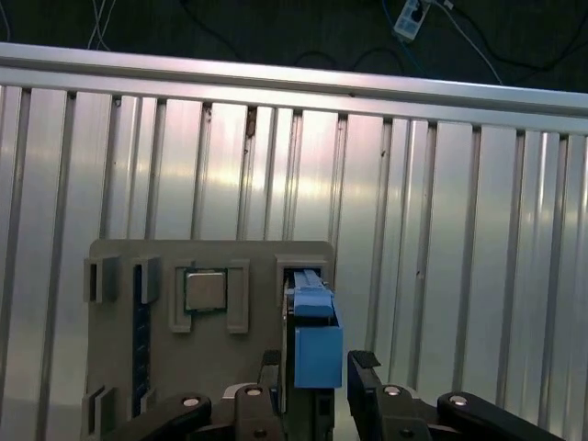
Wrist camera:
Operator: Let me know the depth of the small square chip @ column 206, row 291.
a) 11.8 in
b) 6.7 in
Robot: a
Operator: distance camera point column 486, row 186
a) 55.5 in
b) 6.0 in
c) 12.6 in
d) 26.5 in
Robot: c
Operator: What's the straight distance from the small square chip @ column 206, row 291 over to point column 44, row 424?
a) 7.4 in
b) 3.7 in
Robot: a
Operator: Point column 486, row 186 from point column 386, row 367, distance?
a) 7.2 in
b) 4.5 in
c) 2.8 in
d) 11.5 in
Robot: a
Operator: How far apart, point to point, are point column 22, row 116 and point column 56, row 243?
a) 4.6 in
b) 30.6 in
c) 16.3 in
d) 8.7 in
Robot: a
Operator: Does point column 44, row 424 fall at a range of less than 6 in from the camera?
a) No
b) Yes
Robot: a
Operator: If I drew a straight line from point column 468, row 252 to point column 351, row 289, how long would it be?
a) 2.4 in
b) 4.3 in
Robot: b
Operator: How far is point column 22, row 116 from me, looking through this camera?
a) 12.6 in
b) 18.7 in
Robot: a
